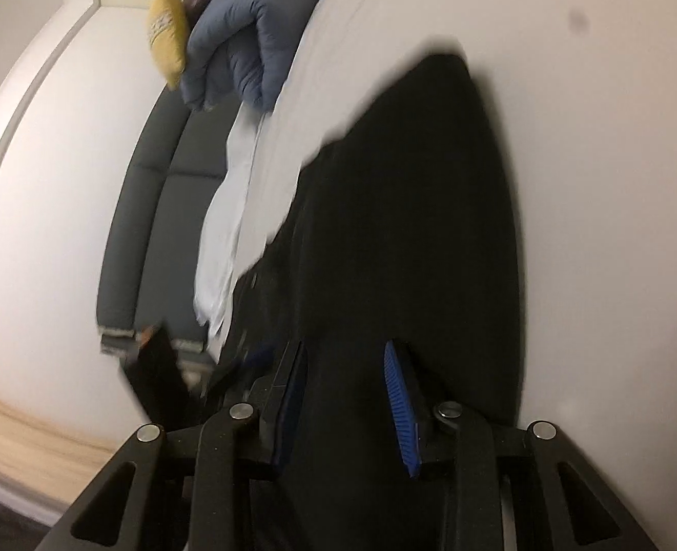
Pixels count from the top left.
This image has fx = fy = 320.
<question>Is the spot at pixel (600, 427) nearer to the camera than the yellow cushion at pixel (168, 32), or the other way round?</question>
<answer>spot at pixel (600, 427)</answer>
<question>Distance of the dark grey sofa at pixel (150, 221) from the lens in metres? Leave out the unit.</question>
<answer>1.609</answer>
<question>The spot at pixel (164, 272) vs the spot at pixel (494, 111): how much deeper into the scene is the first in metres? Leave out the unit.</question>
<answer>1.470</answer>
